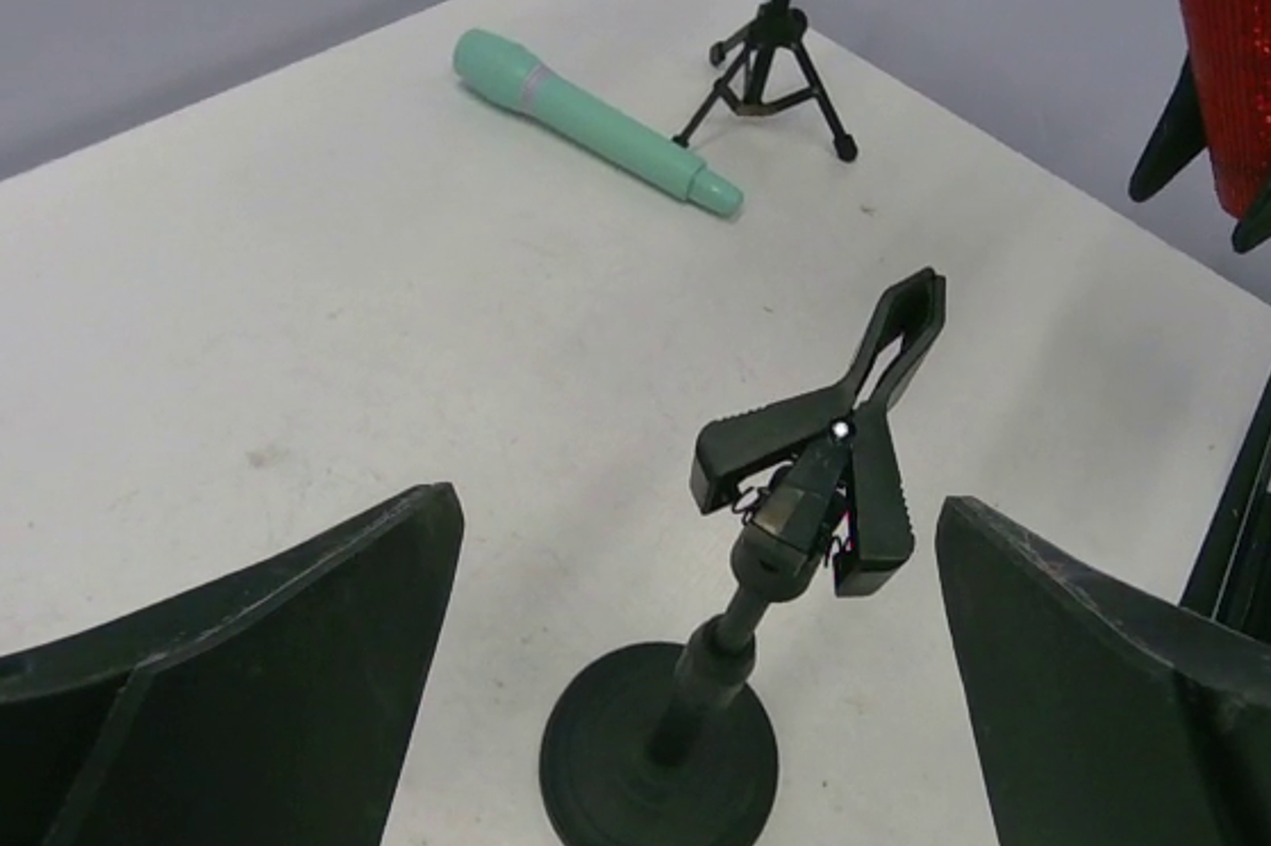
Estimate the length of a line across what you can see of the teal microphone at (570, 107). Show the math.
True span: about 23.2 cm
Endpoints: (457, 48), (741, 196)
Span in pixels = sqrt((741 - 457)^2 + (196 - 48)^2) = 320 px
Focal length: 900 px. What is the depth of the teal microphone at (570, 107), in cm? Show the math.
Depth = focal length * true span / span in pixels = 900 * 23.2 / 320 = 65.2 cm
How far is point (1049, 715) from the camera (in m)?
0.099
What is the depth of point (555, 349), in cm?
54.4
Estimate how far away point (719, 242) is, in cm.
63.0
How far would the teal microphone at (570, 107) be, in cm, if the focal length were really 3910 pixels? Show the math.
Depth = focal length * true span / span in pixels = 3910 * 23.2 / 320 = 283.5 cm
